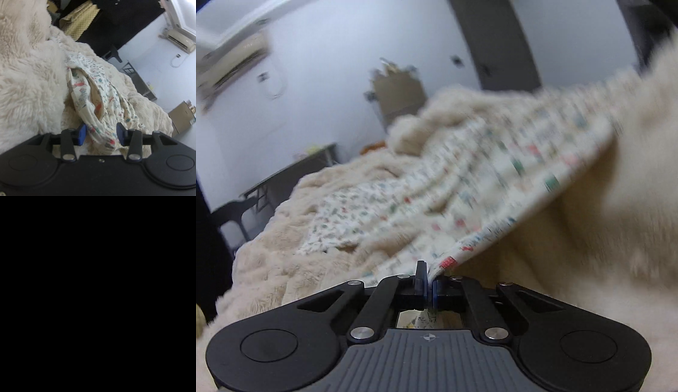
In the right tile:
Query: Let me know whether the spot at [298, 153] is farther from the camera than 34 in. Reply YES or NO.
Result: YES
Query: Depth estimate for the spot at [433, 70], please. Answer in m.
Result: 1.85 m
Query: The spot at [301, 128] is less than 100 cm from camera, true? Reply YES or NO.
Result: NO
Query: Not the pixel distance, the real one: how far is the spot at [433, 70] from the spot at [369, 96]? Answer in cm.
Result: 66 cm
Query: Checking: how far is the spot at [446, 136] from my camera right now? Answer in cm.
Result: 65 cm
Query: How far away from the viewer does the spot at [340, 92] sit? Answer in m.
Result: 1.77 m
